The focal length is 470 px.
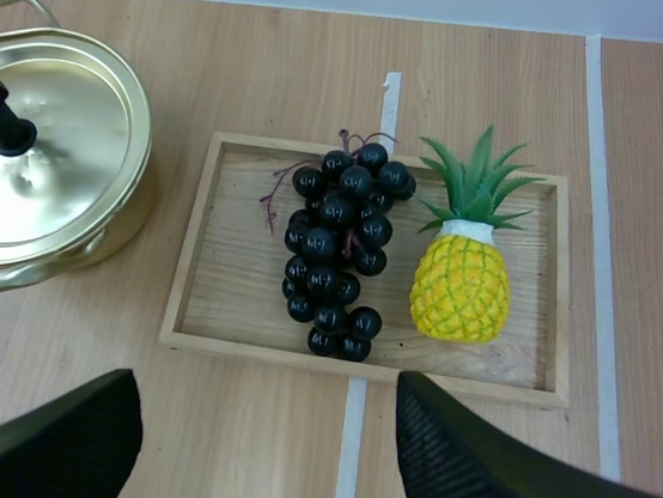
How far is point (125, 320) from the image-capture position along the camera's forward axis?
1.079 ft

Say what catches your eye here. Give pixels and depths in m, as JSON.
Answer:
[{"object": "pot", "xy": [42, 152], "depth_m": 0.287}, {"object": "tray", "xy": [193, 289], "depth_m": 0.327}, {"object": "grapes", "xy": [339, 249], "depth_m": 0.292}]

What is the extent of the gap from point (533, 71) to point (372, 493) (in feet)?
1.15

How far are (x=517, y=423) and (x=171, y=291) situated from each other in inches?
9.67

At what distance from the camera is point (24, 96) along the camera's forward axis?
11.96 inches

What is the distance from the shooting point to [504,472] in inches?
2.58

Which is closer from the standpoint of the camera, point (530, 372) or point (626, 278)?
point (530, 372)

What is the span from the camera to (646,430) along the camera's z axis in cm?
30.1

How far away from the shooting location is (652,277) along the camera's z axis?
13.16 inches

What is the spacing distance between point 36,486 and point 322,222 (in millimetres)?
231

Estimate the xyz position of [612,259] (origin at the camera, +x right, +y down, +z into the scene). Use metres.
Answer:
(0.203, 0.008, 0.339)

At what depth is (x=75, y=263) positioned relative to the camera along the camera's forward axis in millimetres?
279

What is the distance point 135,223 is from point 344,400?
0.640ft

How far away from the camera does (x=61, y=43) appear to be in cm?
31.6

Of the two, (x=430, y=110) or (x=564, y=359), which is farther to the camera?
(x=430, y=110)

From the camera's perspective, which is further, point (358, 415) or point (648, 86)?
point (648, 86)

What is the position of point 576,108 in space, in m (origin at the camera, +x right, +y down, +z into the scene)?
(0.197, -0.113, 0.381)

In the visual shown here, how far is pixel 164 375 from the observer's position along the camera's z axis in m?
0.32
